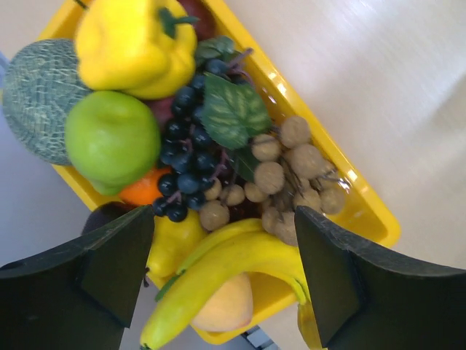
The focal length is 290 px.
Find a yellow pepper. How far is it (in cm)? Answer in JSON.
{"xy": [132, 44], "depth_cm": 18.8}
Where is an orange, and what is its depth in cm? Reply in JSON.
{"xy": [142, 192], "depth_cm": 27.2}
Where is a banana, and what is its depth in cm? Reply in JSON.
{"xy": [226, 273], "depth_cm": 22.1}
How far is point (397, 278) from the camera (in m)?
0.059
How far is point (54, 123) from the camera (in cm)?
23.6
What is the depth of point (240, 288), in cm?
28.9
